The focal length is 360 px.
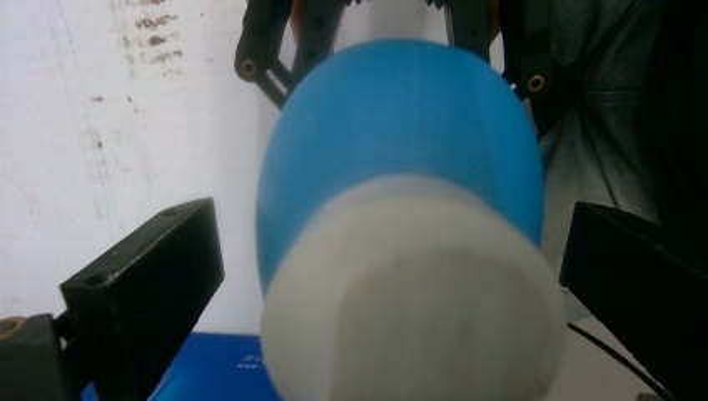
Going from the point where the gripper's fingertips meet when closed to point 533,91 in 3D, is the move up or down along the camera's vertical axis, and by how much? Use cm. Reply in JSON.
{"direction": "up", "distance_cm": 4.4}

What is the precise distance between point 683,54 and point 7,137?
0.521 metres

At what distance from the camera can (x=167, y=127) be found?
0.830ft

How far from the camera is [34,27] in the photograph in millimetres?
241

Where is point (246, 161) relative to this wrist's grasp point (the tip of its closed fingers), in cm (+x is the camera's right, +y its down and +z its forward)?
(-8.6, -3.5, 14.2)

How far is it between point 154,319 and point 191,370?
0.217m

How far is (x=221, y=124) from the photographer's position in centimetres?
25.0

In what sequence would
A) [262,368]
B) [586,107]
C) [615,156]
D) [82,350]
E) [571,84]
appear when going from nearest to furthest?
[82,350]
[262,368]
[615,156]
[586,107]
[571,84]

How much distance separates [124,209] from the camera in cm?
27.1

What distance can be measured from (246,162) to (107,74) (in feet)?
0.364

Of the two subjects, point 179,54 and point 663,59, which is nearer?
point 179,54

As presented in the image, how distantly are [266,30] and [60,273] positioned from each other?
0.286 metres

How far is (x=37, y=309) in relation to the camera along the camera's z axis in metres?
0.299

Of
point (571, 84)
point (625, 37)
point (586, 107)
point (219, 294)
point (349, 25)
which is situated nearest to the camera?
point (349, 25)

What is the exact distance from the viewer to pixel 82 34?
0.789 feet

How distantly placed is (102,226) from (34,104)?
0.097 meters

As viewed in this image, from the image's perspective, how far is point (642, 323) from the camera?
74mm

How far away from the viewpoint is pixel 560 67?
39.8 centimetres

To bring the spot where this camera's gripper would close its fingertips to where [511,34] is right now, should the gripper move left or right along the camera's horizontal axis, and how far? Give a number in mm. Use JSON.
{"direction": "right", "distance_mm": 44}

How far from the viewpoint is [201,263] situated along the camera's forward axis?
9.0 centimetres

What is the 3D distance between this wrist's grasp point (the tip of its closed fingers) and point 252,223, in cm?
17.5

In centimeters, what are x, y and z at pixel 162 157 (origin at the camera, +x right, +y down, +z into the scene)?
(-13.7, -3.1, 25.9)

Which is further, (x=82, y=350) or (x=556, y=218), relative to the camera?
(x=556, y=218)

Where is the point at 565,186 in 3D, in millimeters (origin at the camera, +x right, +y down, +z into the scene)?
(217, -15, 372)

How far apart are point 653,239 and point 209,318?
292 mm

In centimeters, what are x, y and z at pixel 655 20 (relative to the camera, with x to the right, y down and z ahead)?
(25.7, -15.3, 30.7)

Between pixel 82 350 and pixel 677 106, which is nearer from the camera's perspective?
pixel 82 350
